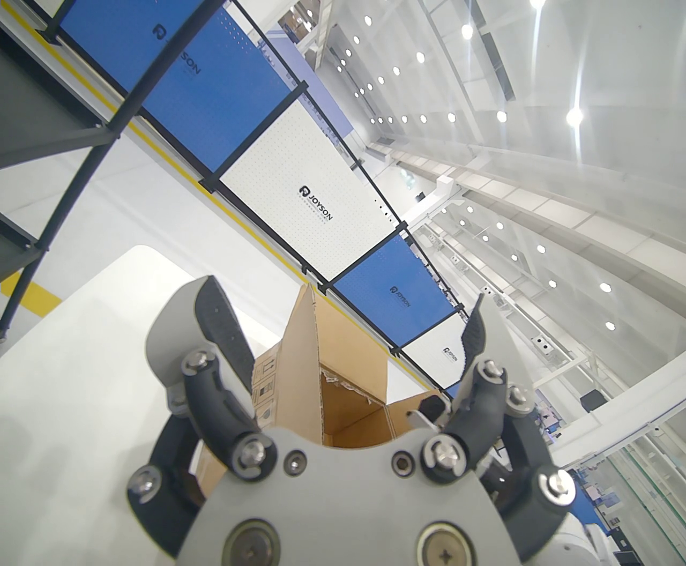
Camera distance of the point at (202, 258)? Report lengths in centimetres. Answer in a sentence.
The point at (202, 258) sits 162.9cm from the camera.
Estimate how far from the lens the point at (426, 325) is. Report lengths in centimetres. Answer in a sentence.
Measured from the camera, the point at (426, 325) is 337.4cm away.
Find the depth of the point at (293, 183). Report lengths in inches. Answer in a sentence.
The point at (293, 183) appears at a camera distance of 87.6in.
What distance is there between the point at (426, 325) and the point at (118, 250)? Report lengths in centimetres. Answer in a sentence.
The 3D distance between the point at (426, 325) and the point at (118, 250) comes to 313.8cm.
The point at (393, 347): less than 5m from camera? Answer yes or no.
yes
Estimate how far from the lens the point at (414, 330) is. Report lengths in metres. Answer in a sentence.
In camera coordinates, the point at (414, 330) has a depth of 3.386m.
